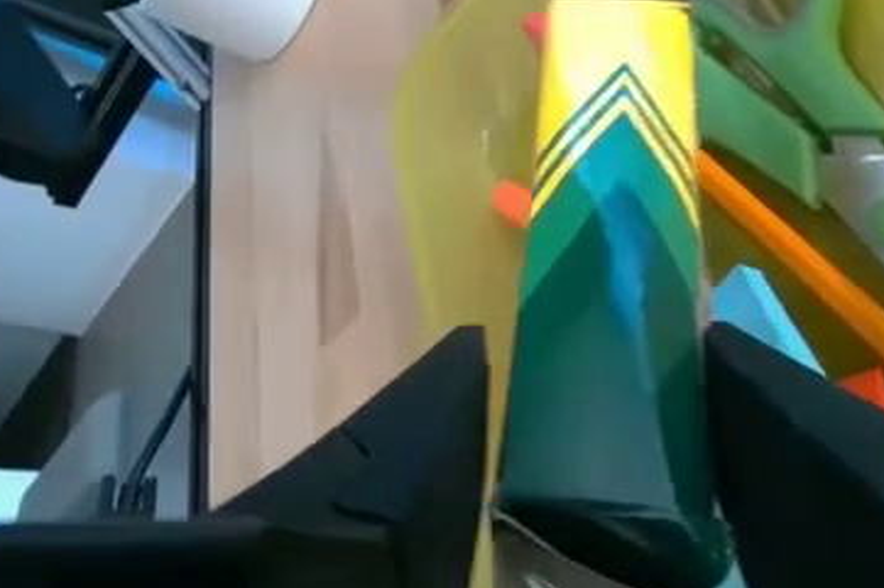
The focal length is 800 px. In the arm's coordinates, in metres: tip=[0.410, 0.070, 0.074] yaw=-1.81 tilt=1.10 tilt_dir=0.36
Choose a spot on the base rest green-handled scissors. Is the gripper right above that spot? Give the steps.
Base rest green-handled scissors: pixel (831, 160)
Going straight down, the gripper lands at: (604, 356)
Error right in the picture ≈ 0.006 m
Error up in the picture ≈ 0.057 m
Picture right, in the arm's axes = (cos(yaw), sin(yaw)) = (cos(-1.81), sin(-1.81)) = (-0.237, -0.972)
Picture up, in the arm's axes = (-sin(yaw), cos(yaw)) = (0.972, -0.237)
Move = error right × picture right + error up × picture up = 0.006 × (-0.237, -0.972) + 0.057 × (0.972, -0.237) = (0.054, -0.019) m
Goal = tip + move = (0.410, 0.070) + (0.054, -0.019) = (0.464, 0.051) m
Length of the move = √(0.054² + (-0.019)²) = 0.057 m
Lined up (within 0.02 m)? 0.057 ≥ 0.02, so no
